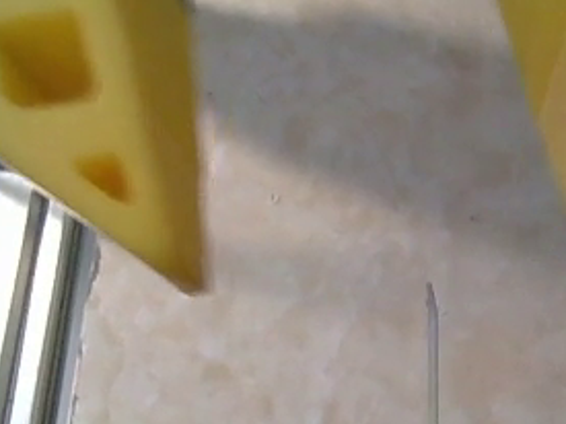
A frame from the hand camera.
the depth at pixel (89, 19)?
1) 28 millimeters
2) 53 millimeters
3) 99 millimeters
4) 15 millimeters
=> 3)
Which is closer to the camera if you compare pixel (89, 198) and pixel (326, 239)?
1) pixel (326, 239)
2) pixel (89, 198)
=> 2)
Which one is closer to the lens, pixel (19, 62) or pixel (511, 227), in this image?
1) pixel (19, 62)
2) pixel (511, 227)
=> 1)
